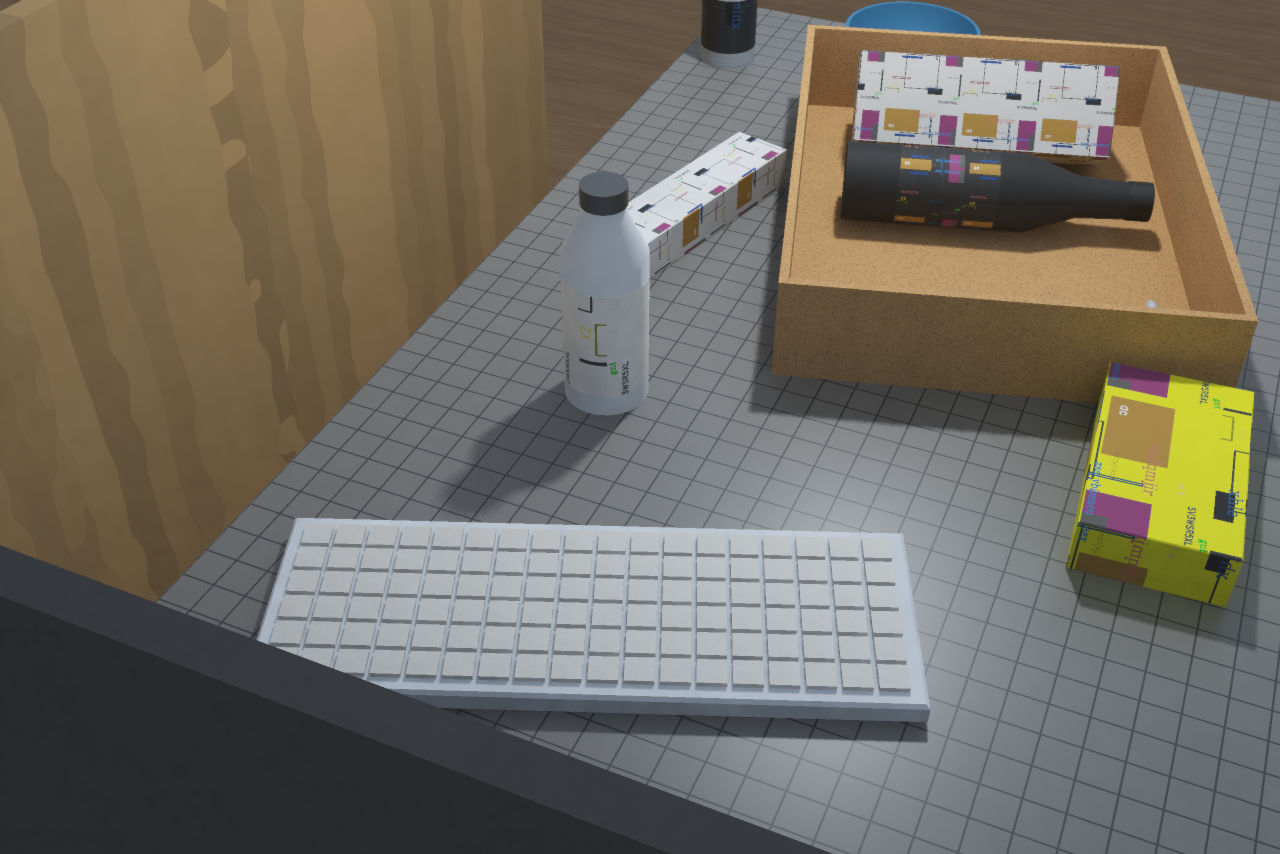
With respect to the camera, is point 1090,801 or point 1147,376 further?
point 1147,376

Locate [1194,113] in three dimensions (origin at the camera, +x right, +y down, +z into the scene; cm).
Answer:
(49.3, -27.9, 125.9)

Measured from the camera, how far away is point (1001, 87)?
112.1 centimetres

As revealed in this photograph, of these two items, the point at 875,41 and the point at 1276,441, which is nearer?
the point at 1276,441

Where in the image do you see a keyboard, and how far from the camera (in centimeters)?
[607, 617], 77.1 centimeters

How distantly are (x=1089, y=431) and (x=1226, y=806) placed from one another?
0.944 ft

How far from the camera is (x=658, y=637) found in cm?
76.4

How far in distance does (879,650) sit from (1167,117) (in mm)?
609

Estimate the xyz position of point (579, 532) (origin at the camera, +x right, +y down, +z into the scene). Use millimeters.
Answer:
(-35, 61, 822)

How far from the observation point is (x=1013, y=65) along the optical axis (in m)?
1.118

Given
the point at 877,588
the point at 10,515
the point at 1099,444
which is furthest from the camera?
the point at 10,515

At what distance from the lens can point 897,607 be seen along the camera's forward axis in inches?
30.61

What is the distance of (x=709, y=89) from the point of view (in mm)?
1291

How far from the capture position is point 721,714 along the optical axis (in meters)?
0.737

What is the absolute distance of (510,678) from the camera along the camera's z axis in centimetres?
74.2

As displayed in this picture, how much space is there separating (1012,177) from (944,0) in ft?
8.050

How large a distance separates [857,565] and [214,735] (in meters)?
0.406

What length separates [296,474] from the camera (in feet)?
2.904
